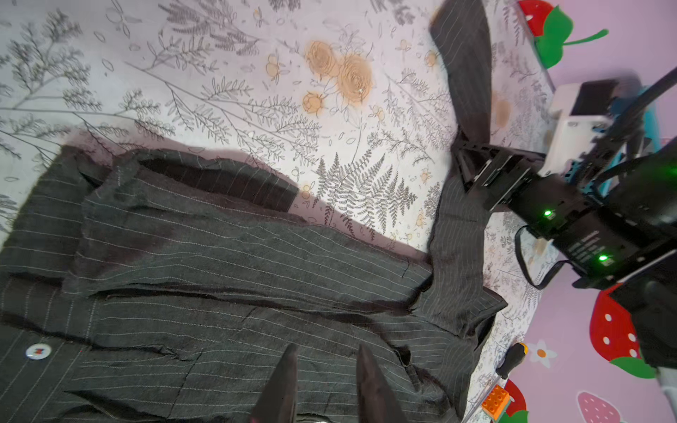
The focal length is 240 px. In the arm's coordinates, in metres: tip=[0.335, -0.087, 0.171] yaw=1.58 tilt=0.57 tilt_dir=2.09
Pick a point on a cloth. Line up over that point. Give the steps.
Cloth: at (168, 279)
Going straight down, the gripper lands at: (251, 252)
Gap right in the image ≈ -0.065 m
Gap up in the image ≈ -0.012 m
Image right, in the arm's axes = (cos(yaw), sin(yaw)) = (cos(1.58), sin(1.58)) = (-0.009, 1.000)
Image up, in the arm's axes = (-sin(yaw), cos(yaw)) = (-1.000, -0.009)
Move = gap right × image right + gap up × image up = -0.065 × (-0.009, 1.000) + (-0.012) × (-1.000, -0.009) = (0.013, -0.065) m
New position = tip + move = (0.335, -0.087) + (0.013, -0.065) = (0.348, -0.152) m
Distance to move = √(0.013² + (-0.065)²) = 0.066 m
Lined up already (within 0.02 m)? 0.066 ≥ 0.02, so no
